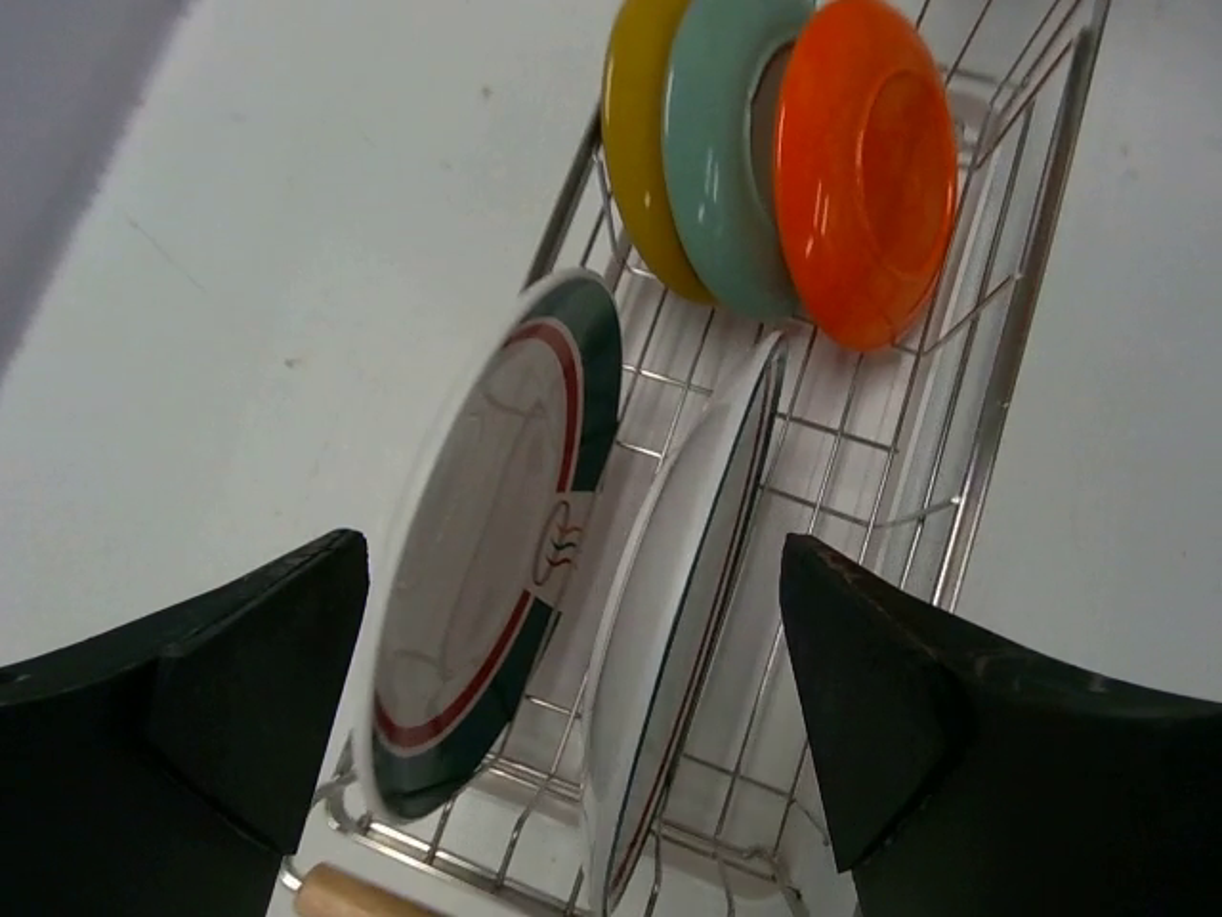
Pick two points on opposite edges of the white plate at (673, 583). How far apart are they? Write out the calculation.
True size ~ 13.0 cm
Edges: (590, 847), (741, 366)
Apparent size = sqrt((741 - 590)**2 + (847 - 366)**2) = 504 px
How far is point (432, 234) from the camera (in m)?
0.448
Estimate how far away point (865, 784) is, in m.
0.100
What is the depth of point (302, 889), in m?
0.210
